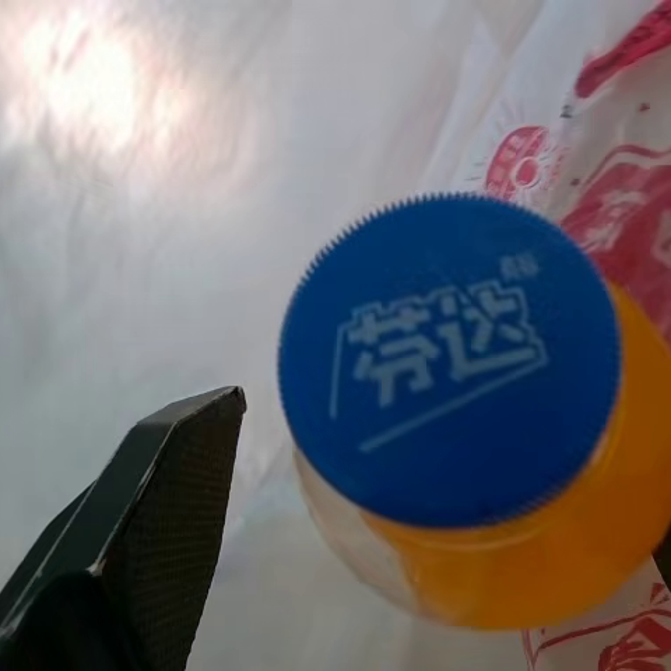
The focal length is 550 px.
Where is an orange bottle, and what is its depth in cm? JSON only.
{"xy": [492, 460], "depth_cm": 5.8}
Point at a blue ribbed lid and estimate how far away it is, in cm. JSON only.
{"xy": [450, 362], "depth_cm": 6.0}
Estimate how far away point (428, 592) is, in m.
0.07
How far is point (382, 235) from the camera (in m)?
0.07
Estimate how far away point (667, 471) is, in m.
0.07
